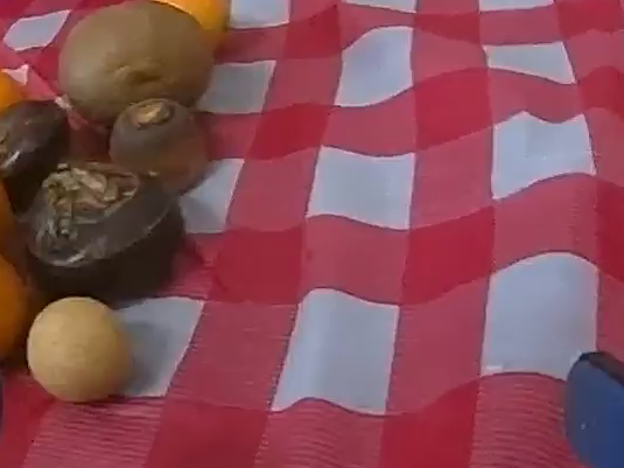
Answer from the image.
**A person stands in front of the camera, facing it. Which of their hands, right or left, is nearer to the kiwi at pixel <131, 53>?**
right

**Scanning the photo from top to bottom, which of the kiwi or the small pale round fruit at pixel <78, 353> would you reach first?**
the kiwi

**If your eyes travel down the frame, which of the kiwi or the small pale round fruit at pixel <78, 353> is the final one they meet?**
the small pale round fruit

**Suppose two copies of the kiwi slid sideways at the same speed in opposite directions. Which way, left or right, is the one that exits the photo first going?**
left

